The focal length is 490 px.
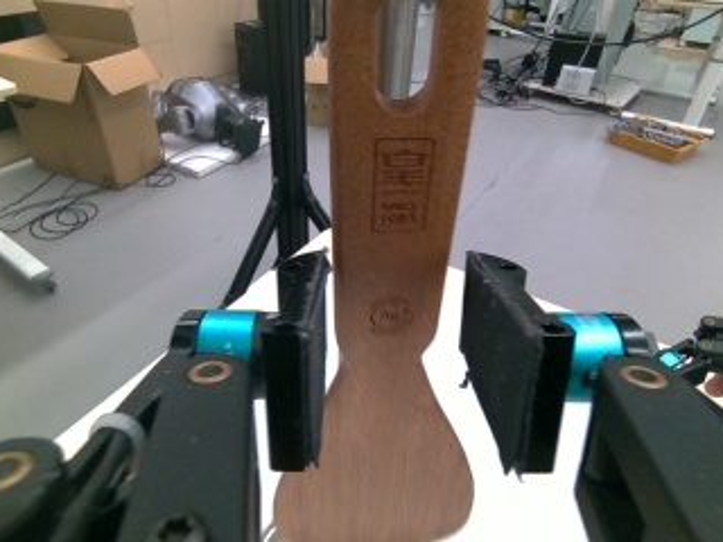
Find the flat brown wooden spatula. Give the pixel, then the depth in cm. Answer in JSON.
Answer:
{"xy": [401, 226], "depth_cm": 9.7}

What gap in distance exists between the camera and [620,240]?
6.419 ft

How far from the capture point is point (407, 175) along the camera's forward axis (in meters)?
0.093

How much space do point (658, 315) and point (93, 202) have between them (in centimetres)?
215.9

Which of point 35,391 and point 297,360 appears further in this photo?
point 35,391

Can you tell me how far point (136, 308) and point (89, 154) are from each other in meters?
0.931

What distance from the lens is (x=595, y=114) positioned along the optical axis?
3223 millimetres

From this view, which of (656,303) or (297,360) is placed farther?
(656,303)

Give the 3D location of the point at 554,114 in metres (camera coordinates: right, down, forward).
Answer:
(1.233, -1.005, 3.161)

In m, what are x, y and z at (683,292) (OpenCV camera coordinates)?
(1.107, 0.074, 1.708)

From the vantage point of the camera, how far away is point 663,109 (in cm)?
331.3

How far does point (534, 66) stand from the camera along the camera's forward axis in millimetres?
3543

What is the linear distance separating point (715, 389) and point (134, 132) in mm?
2229

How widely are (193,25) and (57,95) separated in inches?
51.00

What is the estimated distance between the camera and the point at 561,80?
3311 mm

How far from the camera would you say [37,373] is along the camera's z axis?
1268 millimetres

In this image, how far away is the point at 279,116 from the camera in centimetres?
131.0
